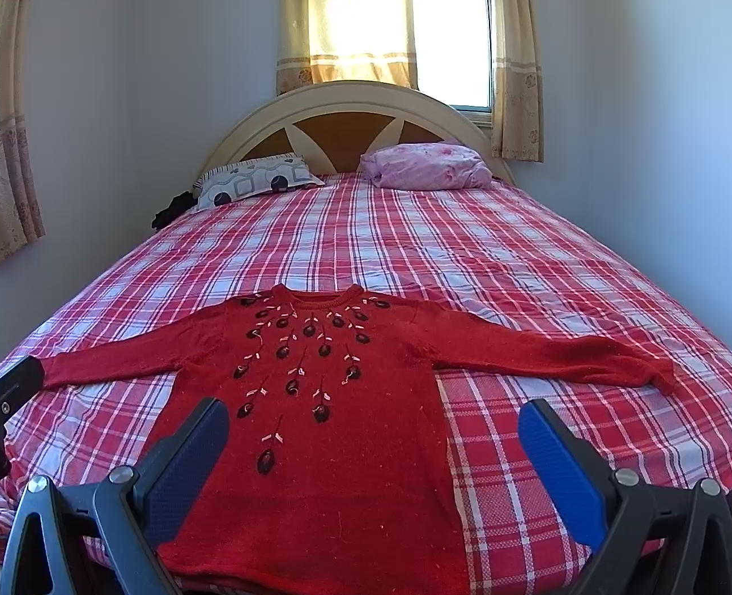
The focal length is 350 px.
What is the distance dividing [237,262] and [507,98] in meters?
1.708

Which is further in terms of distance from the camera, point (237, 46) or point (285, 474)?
point (237, 46)

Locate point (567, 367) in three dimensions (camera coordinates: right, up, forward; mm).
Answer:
(280, -97, 420)

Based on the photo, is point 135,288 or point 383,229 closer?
point 135,288

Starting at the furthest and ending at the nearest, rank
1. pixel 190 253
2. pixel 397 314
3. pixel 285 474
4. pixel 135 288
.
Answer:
pixel 190 253, pixel 135 288, pixel 397 314, pixel 285 474

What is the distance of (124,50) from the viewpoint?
1446 mm

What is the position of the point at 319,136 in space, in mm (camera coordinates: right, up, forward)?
(-262, 902, 1799)

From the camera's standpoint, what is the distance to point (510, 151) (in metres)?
1.752

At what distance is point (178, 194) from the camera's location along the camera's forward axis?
195.9 centimetres

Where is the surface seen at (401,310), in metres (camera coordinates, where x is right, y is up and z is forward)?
(0.061, -0.022, 0.596)

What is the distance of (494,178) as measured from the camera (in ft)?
5.933

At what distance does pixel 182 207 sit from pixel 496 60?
1988 mm

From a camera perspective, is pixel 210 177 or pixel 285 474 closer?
pixel 285 474

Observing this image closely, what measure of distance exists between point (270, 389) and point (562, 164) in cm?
217.5

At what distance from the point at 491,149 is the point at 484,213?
89.1cm

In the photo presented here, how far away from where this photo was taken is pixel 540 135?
67.01 inches

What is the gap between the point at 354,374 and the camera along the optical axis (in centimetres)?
44.4

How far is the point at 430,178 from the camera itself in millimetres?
1448

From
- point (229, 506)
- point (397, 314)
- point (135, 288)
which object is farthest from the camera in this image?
point (135, 288)

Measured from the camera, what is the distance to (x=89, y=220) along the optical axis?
4.761 ft

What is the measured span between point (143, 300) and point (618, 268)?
3.813ft

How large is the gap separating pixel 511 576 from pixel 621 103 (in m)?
2.153

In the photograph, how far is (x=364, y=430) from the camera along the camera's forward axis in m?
0.360
